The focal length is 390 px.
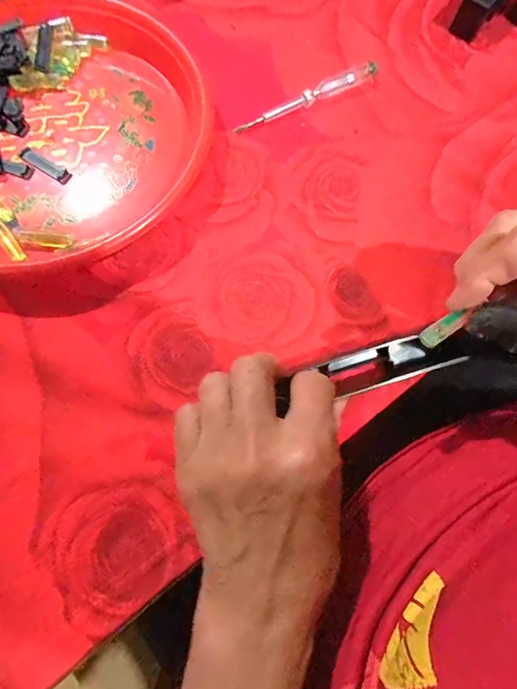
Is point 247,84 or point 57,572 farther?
point 247,84

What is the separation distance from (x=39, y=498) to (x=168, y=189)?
230 mm

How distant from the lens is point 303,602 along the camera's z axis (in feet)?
0.562

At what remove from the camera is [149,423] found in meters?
0.251

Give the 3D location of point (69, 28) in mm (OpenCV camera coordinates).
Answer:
(-158, -265, 329)

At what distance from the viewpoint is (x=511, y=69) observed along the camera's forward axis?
0.350m

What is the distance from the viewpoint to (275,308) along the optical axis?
0.276 meters

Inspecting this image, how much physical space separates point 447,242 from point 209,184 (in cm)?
18.6

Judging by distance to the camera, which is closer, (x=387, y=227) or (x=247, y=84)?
(x=387, y=227)

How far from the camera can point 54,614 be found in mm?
215

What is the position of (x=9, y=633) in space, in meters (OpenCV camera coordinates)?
(-0.135, 0.157, 0.213)

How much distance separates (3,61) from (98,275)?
206 mm

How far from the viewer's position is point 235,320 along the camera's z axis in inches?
10.72

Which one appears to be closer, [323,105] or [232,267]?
[232,267]

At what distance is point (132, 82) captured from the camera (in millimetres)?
329

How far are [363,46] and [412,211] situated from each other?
17.0cm

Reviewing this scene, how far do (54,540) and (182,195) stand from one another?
0.811ft

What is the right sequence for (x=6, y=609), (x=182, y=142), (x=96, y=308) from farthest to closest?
(x=182, y=142) > (x=96, y=308) > (x=6, y=609)

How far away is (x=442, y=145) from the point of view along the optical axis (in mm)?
323

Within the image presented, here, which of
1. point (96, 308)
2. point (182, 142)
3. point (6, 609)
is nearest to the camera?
point (6, 609)

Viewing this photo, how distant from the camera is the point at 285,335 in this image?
0.887ft

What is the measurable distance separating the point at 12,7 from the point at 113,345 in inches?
11.81

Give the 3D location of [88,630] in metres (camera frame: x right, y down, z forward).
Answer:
(-0.093, 0.156, 0.214)
